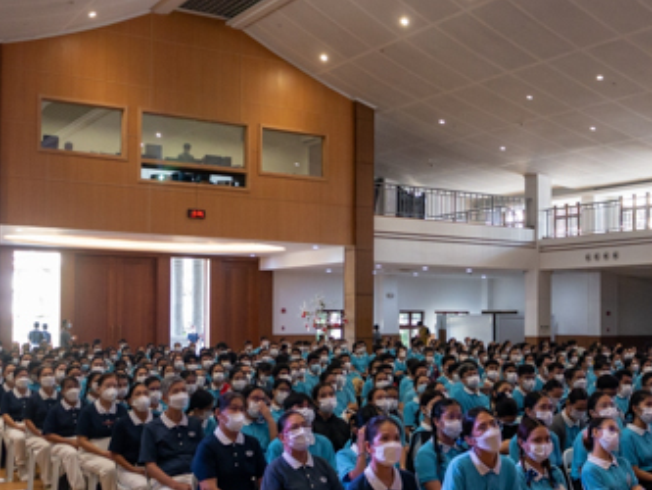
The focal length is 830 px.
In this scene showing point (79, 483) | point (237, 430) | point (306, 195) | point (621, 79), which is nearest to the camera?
point (237, 430)

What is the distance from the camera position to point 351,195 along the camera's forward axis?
2210 cm

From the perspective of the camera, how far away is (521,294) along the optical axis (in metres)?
30.3

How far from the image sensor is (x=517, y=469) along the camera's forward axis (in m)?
4.46

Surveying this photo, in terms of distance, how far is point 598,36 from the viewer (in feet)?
52.7

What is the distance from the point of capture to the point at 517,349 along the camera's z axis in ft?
50.6

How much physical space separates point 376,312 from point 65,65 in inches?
489

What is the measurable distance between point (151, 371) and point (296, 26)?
37.6 feet

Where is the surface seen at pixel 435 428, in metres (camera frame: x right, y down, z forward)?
(0.68, 1.13, 4.99)

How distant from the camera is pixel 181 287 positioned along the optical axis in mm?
24847

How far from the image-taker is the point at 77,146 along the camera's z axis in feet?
62.9

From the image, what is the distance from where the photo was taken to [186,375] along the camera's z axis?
857 cm

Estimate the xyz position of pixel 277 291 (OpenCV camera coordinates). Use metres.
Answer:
(-1.48, 1.47, 26.08)

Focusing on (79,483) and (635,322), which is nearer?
(79,483)

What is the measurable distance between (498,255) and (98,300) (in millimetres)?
11347

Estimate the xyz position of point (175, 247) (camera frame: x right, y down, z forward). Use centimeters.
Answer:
(-411, 12, 2350)

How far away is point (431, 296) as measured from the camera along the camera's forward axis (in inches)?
1167

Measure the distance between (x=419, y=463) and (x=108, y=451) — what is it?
10.8 feet

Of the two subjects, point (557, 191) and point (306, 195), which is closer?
point (306, 195)

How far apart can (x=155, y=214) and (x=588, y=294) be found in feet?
43.8

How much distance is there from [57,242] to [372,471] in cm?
1891

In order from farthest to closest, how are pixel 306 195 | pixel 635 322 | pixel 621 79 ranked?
pixel 635 322, pixel 306 195, pixel 621 79

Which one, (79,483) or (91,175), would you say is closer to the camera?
(79,483)
